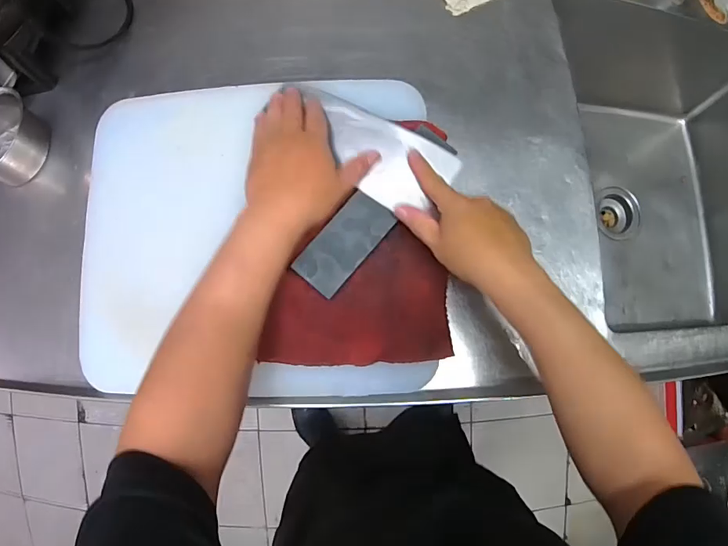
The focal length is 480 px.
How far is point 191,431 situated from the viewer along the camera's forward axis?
0.31 metres

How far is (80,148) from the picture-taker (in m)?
0.55

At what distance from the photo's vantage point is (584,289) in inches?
21.01

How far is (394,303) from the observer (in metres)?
0.49

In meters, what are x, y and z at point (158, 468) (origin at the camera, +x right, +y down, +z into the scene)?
(-0.133, 0.125, 0.272)

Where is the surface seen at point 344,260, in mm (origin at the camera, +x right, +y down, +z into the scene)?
(-19, -12, 475)

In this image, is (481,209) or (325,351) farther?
(325,351)

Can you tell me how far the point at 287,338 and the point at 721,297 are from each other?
1006mm

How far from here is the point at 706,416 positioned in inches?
40.76

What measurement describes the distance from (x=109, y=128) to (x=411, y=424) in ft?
2.18

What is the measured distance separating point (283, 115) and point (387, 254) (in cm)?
18.0

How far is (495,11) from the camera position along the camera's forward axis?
59.5cm

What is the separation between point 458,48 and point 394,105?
173 millimetres

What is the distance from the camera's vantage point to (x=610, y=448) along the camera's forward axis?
0.32 meters

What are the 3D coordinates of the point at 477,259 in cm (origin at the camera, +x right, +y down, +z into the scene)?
(9.9, -1.2, 41.2)

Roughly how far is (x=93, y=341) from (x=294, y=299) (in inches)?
9.44

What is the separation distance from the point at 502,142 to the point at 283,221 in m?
0.31

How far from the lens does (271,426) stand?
1.37m

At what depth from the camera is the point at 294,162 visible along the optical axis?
0.42 m

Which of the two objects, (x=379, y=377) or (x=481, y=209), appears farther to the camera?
(x=379, y=377)
